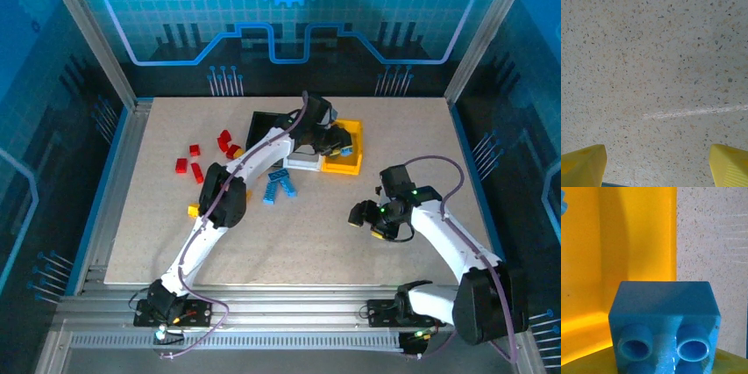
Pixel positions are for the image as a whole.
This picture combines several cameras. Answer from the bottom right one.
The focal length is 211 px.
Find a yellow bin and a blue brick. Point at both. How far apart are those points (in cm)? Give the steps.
Yellow bin: at (635, 216), depth ≈ 14.9 cm
Blue brick: at (663, 307), depth ≈ 6.3 cm
Gap across the image ≈ 5.7 cm
Depth gap = 14.9 - 6.3 = 8.6 cm
Straight-line distance = √(gap across the image² + depth gap²) = √(5.7² + 8.6²) = 10.3 cm
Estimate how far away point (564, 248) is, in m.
0.158
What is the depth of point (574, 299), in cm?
17.0
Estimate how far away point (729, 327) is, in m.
0.427
